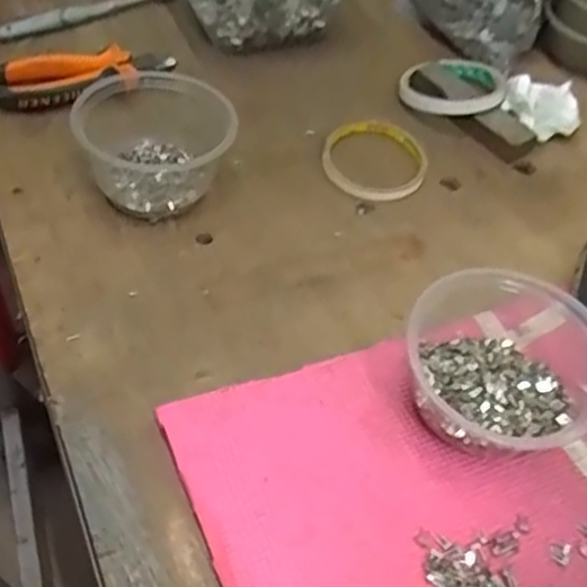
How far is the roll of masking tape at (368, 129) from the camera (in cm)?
59.6
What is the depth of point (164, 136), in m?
0.527
